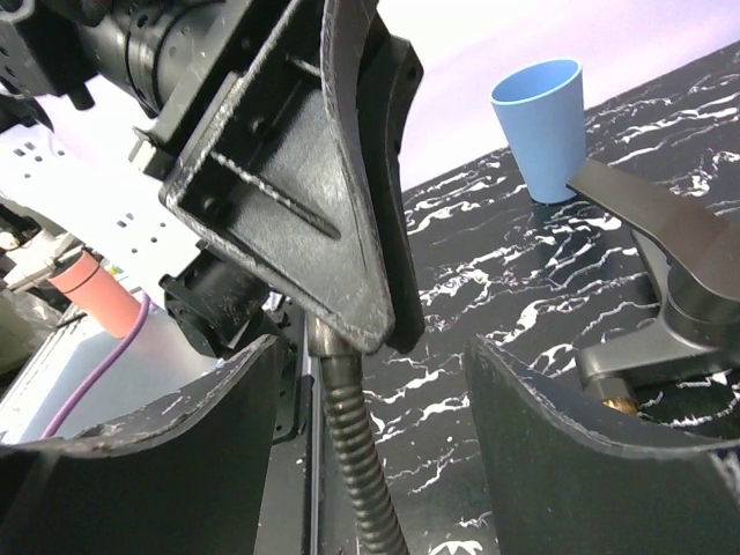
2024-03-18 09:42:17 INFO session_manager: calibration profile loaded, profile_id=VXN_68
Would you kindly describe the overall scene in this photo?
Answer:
A black robotic gripper is positioned around a flexible, ribbed metal hose above a dark surface with white marble-like veins. A light blue cup and a dark metallic faucet-like fixture are on the right. Other equipment and a reddish-orange cylindrical object can be seen on the left.
How far apart are the surface at [348, 125] and the hose at pixel [350, 439] in real space, point to point in centimetres? No need to be exact. Spell it out.
Answer:
Ten centimetres.
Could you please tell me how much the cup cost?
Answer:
I'm sorry, but the photo can't show what the cup cost.
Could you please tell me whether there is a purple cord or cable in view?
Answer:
Yes, on the left side.
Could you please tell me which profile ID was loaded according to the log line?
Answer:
The loaded profile ID is VXN_68.
